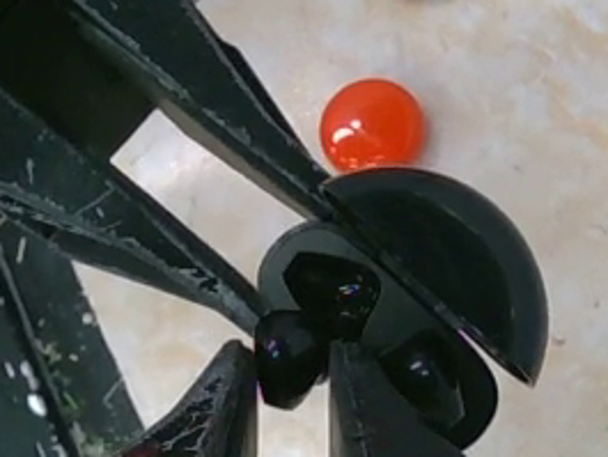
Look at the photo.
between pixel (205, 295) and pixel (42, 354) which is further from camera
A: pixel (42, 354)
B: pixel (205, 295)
A: pixel (42, 354)
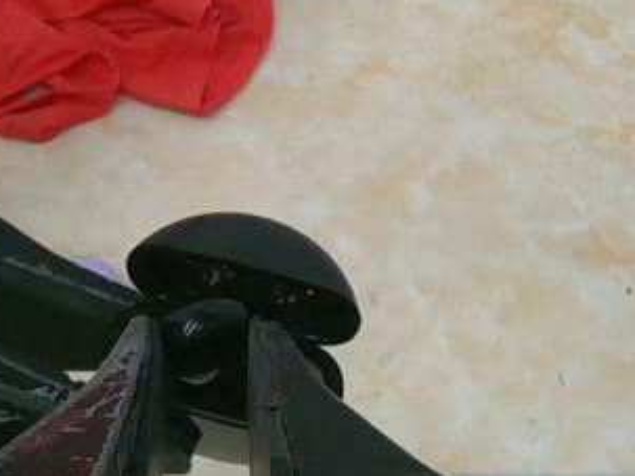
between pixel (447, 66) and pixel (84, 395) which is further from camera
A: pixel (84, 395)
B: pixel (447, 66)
B: pixel (447, 66)
